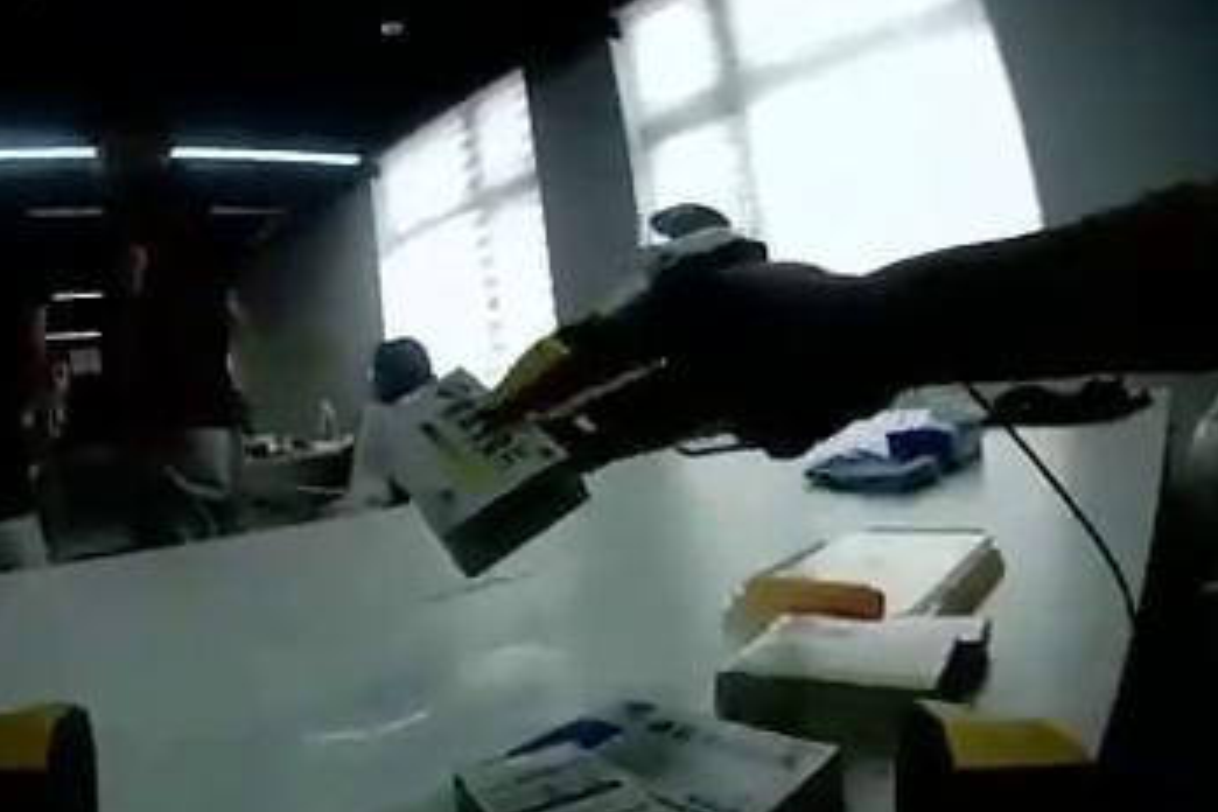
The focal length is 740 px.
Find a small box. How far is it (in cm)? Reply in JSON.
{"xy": [488, 484], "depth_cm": 30.2}
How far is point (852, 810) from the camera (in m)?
0.250
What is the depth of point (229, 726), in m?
0.413
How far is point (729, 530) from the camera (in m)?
0.837
